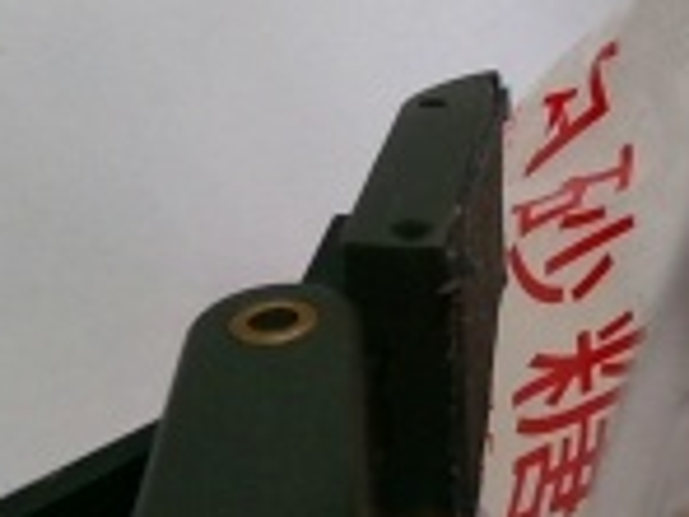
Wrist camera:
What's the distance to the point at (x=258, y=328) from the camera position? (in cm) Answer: approx. 7.8 cm
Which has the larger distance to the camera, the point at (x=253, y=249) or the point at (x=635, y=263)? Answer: the point at (x=253, y=249)
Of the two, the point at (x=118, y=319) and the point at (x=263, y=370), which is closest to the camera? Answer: the point at (x=263, y=370)
